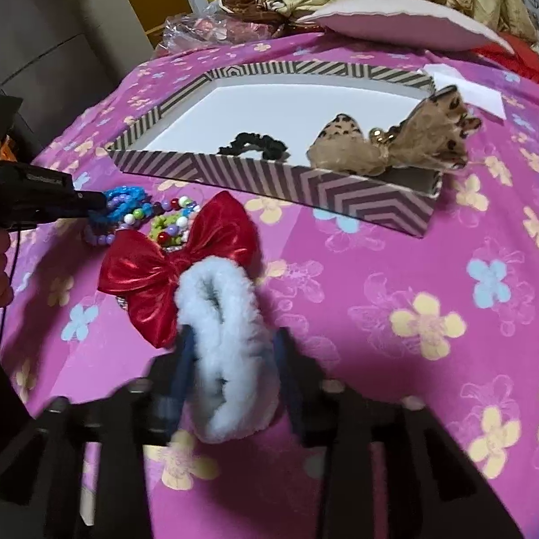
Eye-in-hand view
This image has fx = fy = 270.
Question: Is the fluffy white scrunchie's width bigger than 1 cm?
Answer: Yep

Question: depth of the red bow
(in centimetres)
Answer: 17.2 cm

Question: Looking at this photo, what's the depth of the pink flowered cloth? (in centimetres)
Answer: 12.0 cm

Question: Give the depth of the fluffy white scrunchie relative to the camera. (in centimetres)
Answer: 9.7 cm

